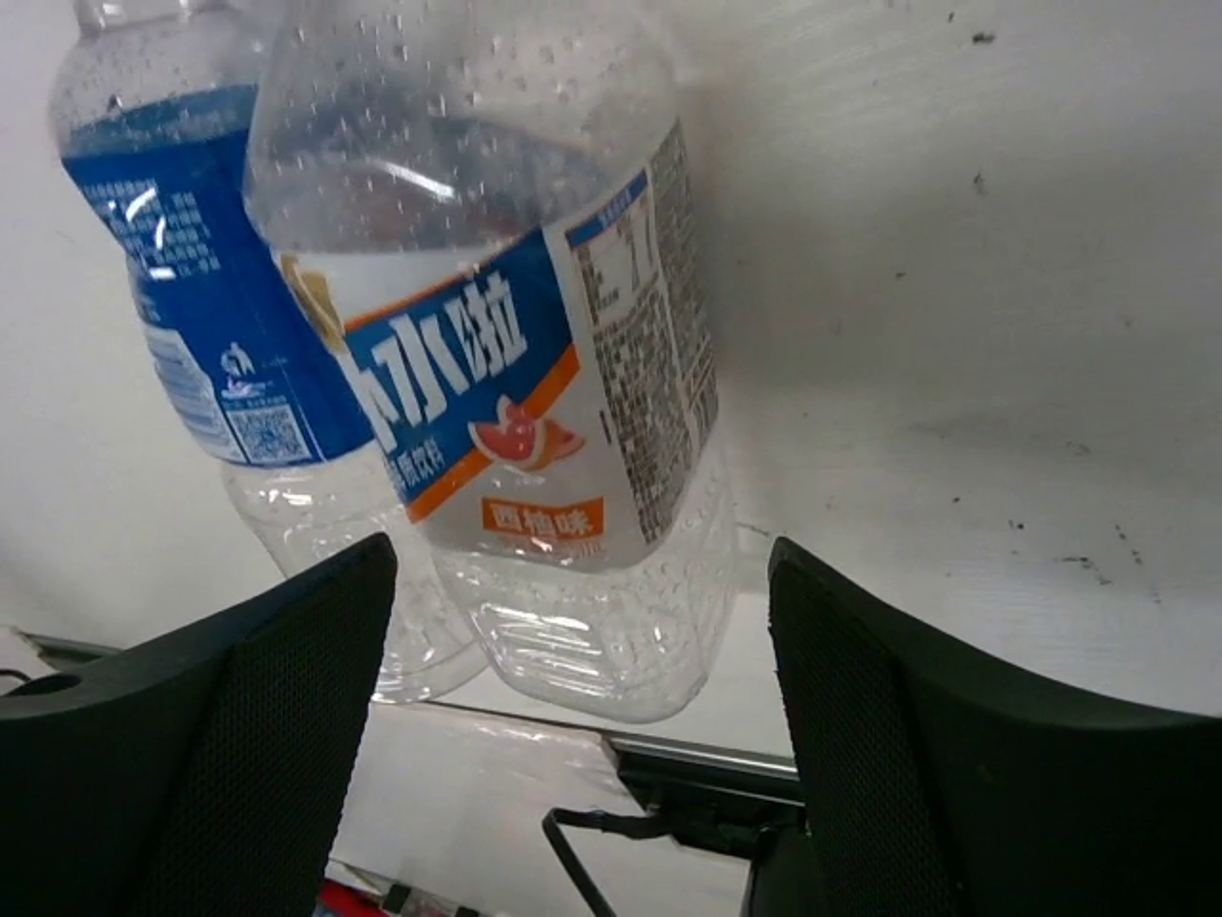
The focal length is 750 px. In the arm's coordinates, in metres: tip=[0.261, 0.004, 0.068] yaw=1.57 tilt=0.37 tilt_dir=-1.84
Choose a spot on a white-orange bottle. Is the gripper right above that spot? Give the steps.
White-orange bottle: at (516, 363)
Going straight down, the gripper lands at: (579, 553)
Offset right in the image ≈ -0.007 m
Offset up in the image ≈ 0.048 m
Image right, in the arm's axes = (cos(yaw), sin(yaw)) = (cos(1.57), sin(1.57)) = (0.001, 1.000)
Image up, in the arm's axes = (-sin(yaw), cos(yaw)) = (-1.000, 0.001)
Move = offset right * image right + offset up * image up = -0.007 * (0.001, 1.000) + 0.048 * (-1.000, 0.001) = (-0.048, -0.007) m
Goal = tip + move = (0.261, 0.004) + (-0.048, -0.007) = (0.213, -0.003) m
Distance to move = sqrt((-0.048)^2 + (-0.007)^2) = 0.049 m
Lined up (within 0.02 m)? 0.049 >= 0.02, so no
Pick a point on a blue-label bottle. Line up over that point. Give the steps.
Blue-label bottle: at (182, 325)
Going straight down, the gripper lands at: (579, 553)
Offset right in the image ≈ -0.081 m
Offset up in the image ≈ 0.036 m
Image right, in the arm's axes = (cos(yaw), sin(yaw)) = (cos(1.57), sin(1.57)) = (0.001, 1.000)
Image up, in the arm's axes = (-sin(yaw), cos(yaw)) = (-1.000, 0.001)
Move = offset right * image right + offset up * image up = -0.081 * (0.001, 1.000) + 0.036 * (-1.000, 0.001) = (-0.036, -0.081) m
Goal = tip + move = (0.261, 0.004) + (-0.036, -0.081) = (0.225, -0.077) m
Distance to move = sqrt((-0.036)^2 + (-0.081)^2) = 0.089 m
Lined up before moving (within 0.02 m)? 0.089 >= 0.02, so no
